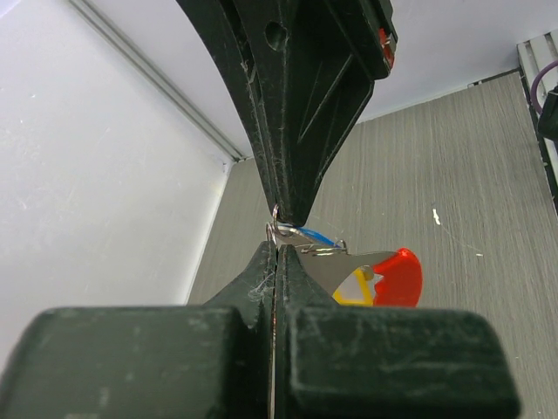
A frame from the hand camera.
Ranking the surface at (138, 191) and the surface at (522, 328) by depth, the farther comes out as the surface at (138, 191).
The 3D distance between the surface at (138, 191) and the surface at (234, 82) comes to 693 mm.
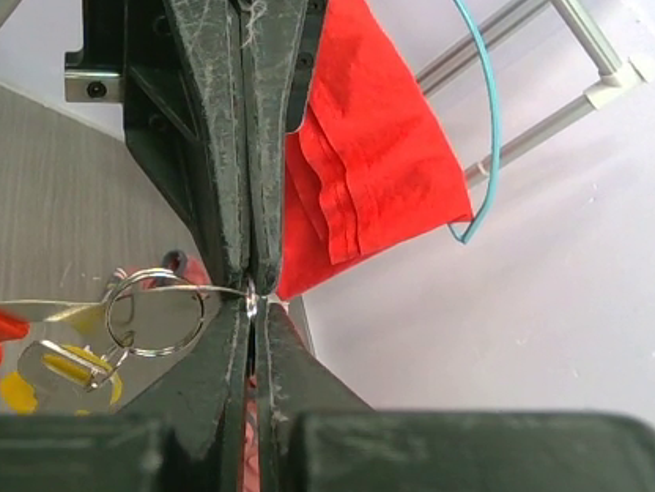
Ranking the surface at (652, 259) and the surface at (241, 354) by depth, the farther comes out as the surface at (652, 259).
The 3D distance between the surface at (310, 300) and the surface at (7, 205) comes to 501 mm.
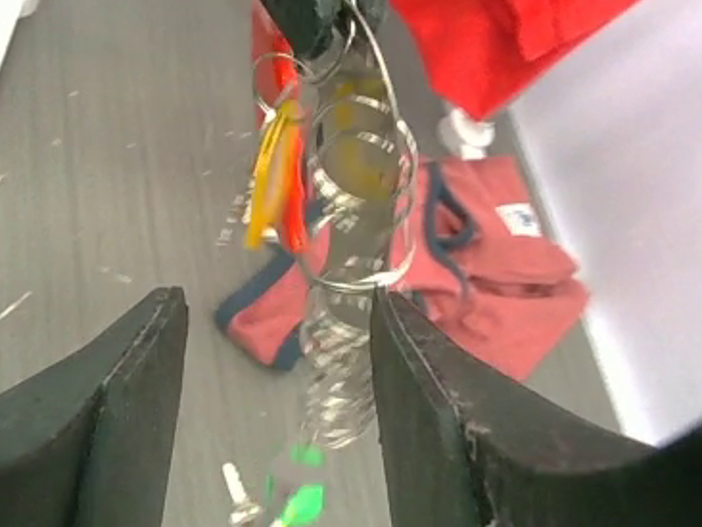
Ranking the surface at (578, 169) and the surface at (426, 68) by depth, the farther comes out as the surface at (578, 169).
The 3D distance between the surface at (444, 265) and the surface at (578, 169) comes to 266 mm.
